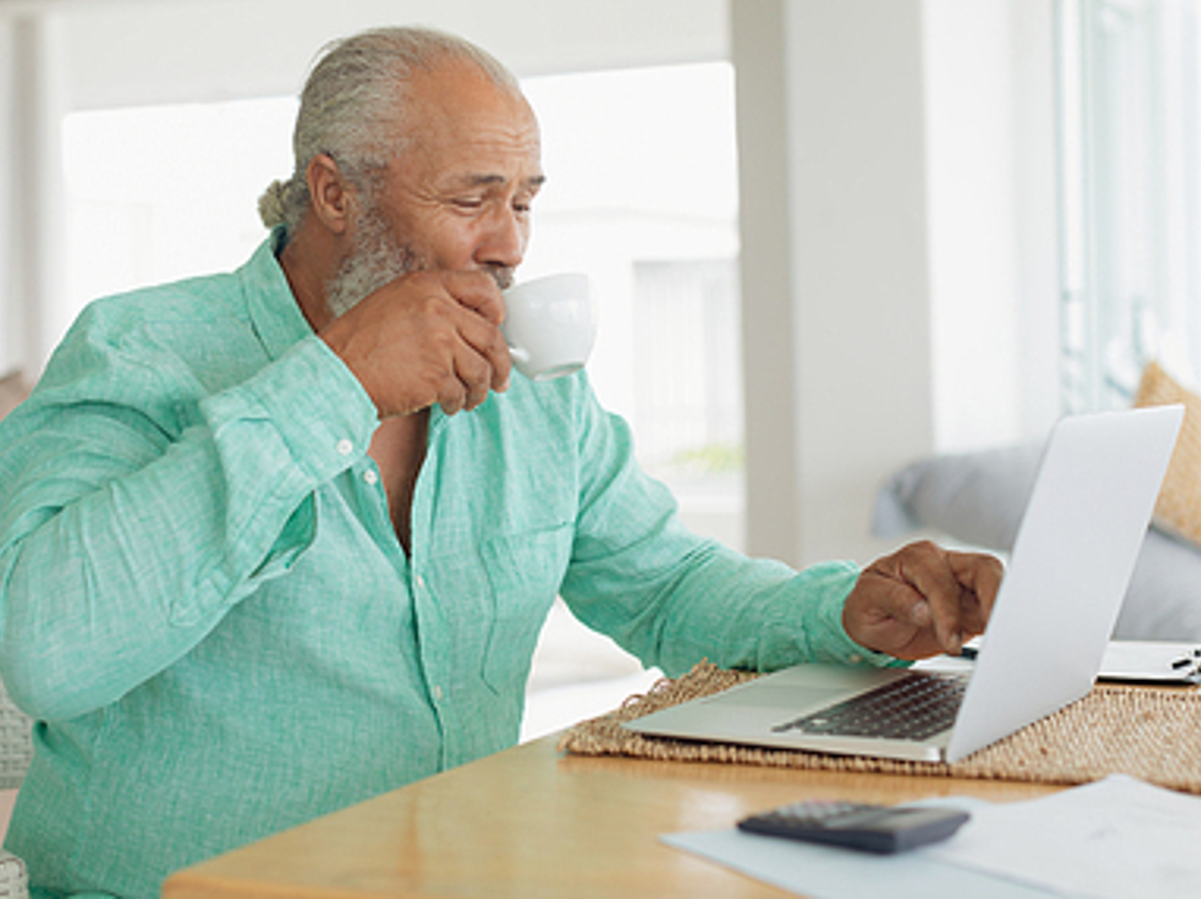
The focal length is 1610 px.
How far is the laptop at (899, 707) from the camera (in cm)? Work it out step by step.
Endpoints: (688, 739), (1174, 405)
Actual span ≈ 37.5 cm
Apparent span = √((1174 - 688)² + (739 - 405)²) = 590 px
Depth = focal length · actual span / apparent span = 1610 · 37.5 / 590 = 102.3 cm
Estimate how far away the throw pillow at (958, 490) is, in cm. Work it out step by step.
Endpoints: (875, 497), (1029, 496)
Actual span ≈ 31.5 cm
Apparent span = √((1029 - 875)² + (497 - 496)²) = 154 px
Depth = focal length · actual span / apparent span = 1610 · 31.5 / 154 = 329.3 cm
